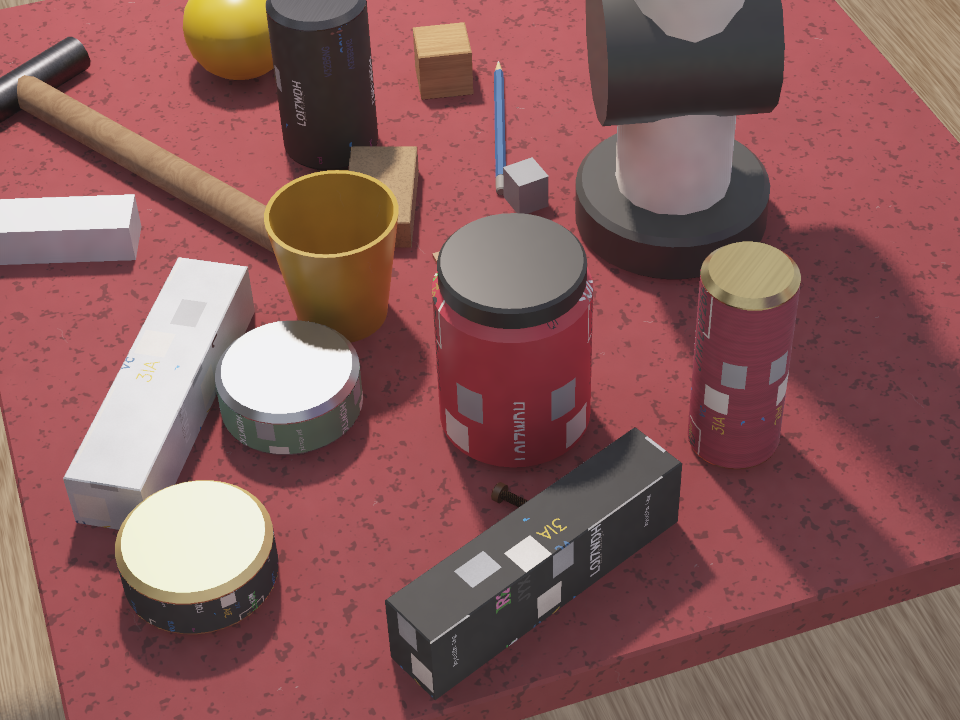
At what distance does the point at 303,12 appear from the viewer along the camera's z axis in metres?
1.145

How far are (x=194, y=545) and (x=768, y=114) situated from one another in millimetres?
543

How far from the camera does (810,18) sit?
133.6 cm

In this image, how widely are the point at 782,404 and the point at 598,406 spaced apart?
0.382 feet

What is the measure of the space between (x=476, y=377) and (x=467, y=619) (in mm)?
146

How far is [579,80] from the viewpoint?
1289mm

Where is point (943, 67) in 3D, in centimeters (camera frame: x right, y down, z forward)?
(67.3, -42.5, 258.1)

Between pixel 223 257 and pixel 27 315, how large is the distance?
0.130m

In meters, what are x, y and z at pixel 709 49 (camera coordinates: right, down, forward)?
(0.133, -0.180, 1.032)

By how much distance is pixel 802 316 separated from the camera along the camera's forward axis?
1109 mm

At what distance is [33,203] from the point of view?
1.164 meters

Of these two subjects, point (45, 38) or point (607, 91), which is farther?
point (45, 38)

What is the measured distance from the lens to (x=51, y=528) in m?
1.004

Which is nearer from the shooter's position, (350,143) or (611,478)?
(611,478)

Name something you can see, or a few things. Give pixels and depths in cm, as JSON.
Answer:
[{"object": "can", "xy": [323, 79], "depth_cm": 116.5}, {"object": "hammer", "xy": [121, 141], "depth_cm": 121.4}]

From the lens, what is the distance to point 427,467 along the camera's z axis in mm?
1029

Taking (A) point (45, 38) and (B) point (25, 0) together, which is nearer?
(A) point (45, 38)

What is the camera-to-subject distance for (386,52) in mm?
1321
